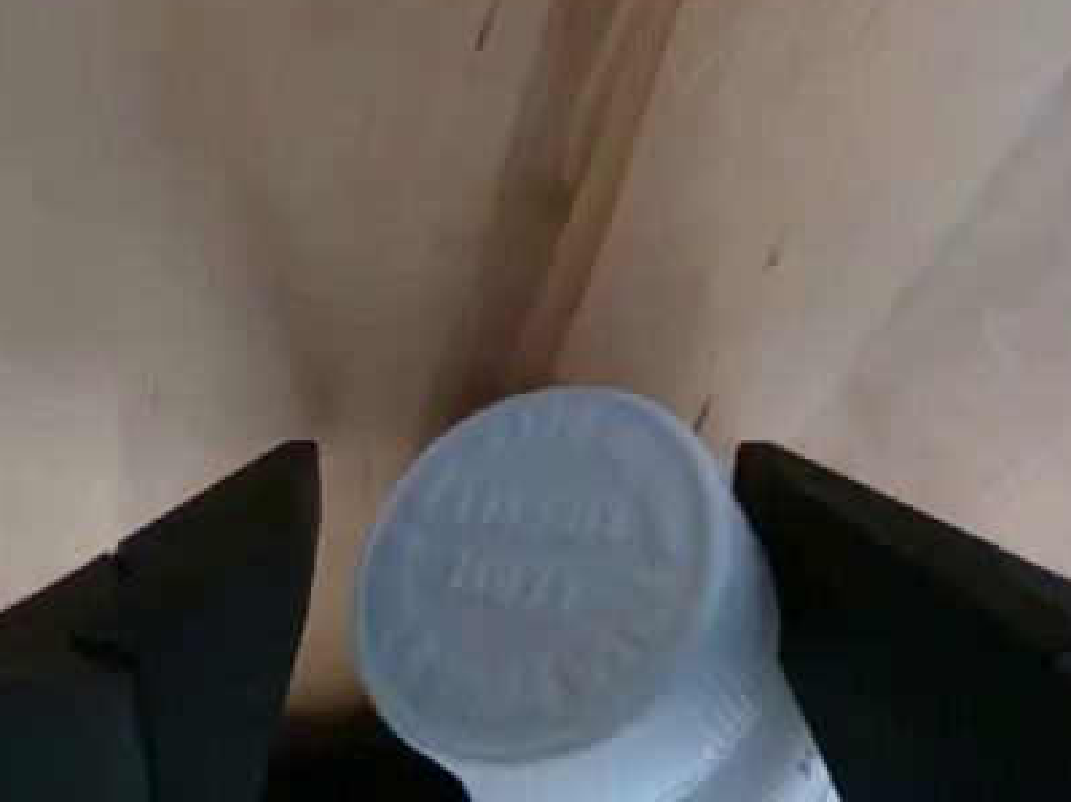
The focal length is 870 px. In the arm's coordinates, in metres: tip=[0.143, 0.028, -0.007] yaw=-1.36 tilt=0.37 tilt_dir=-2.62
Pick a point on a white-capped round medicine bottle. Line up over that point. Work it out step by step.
White-capped round medicine bottle: pixel (565, 575)
Where the gripper would land: (538, 471)
Error right in the picture ~ -0.002 m
Error up in the picture ~ 0.012 m, ignoring height (the point only appears below the landing spot because of the viewpoint)
Picture right, in the arm's axes = (cos(yaw), sin(yaw)) = (cos(-1.36), sin(-1.36)) = (0.209, -0.978)
Picture up, in the arm's axes = (-sin(yaw), cos(yaw)) = (0.978, 0.209)
Move = error right * picture right + error up * picture up = -0.002 * (0.209, -0.978) + 0.012 * (0.978, 0.209) = (0.011, 0.004) m
New position = tip + move = (0.143, 0.028) + (0.011, 0.004) = (0.154, 0.032) m
Length of the move = sqrt(0.011**2 + 0.004**2) = 0.012 m
Lined up before moving (within 0.02 m)? 0.012 < 0.02, so yes
